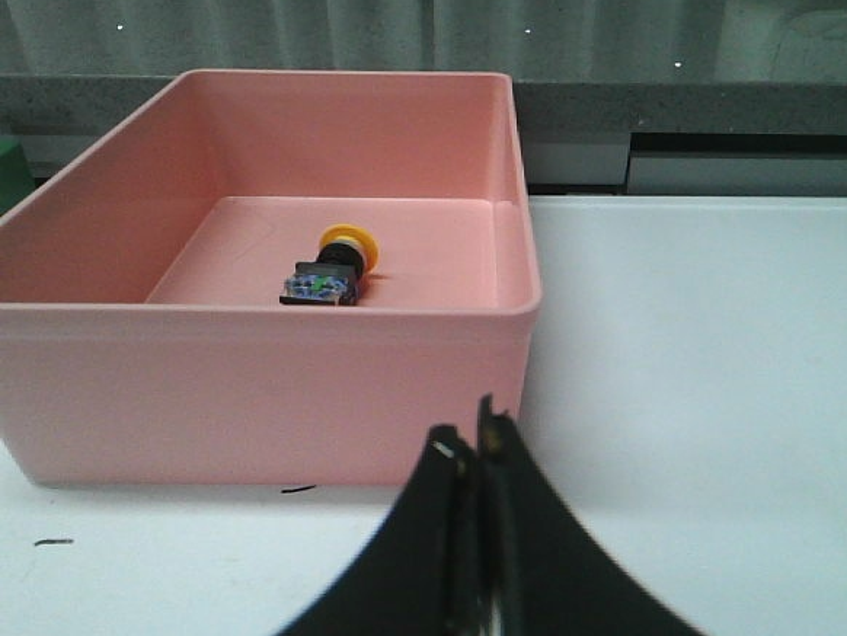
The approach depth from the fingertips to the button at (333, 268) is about 29.8 cm.
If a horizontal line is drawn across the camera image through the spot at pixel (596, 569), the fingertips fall above it.
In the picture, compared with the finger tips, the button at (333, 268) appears higher.
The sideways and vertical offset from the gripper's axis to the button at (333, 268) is 8.0 cm to the left and 7.0 cm down.
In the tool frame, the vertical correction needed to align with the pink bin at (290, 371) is 6.2 cm down.
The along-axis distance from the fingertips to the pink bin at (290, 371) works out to 15.4 cm.
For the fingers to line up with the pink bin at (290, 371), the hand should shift 7.1 cm to the left.
